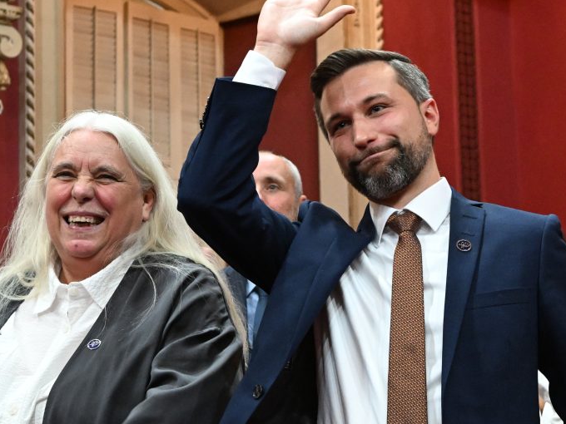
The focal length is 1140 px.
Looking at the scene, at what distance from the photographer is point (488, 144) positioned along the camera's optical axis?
21.7 feet

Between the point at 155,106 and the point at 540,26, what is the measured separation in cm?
230

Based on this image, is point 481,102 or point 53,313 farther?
point 481,102

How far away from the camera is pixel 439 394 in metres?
1.91

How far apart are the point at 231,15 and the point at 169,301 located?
187 inches

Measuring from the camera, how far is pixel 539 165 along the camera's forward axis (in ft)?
21.8

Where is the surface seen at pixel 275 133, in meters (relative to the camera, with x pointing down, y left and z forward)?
(-0.45, 0.04, 6.50)

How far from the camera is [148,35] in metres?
6.22

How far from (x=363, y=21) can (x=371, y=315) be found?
173 inches

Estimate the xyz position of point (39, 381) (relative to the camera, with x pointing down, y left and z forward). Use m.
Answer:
(0.30, 0.43, 1.98)

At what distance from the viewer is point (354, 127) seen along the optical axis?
6.84 ft

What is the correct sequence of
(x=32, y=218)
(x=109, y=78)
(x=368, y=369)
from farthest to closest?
(x=109, y=78) → (x=32, y=218) → (x=368, y=369)

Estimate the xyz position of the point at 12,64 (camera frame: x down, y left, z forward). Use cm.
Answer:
(-63, 116, 485)

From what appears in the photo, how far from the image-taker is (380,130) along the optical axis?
2070 mm

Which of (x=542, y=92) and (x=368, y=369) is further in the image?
(x=542, y=92)

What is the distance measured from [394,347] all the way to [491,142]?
4.84 m

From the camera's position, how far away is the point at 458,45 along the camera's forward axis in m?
6.60

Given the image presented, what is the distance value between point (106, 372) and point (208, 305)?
0.71 feet

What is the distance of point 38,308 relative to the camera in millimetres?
2119

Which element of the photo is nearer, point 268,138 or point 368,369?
point 368,369

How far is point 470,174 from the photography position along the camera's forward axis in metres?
6.54

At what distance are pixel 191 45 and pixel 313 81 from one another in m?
4.35

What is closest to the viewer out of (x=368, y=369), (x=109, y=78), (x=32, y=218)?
(x=368, y=369)
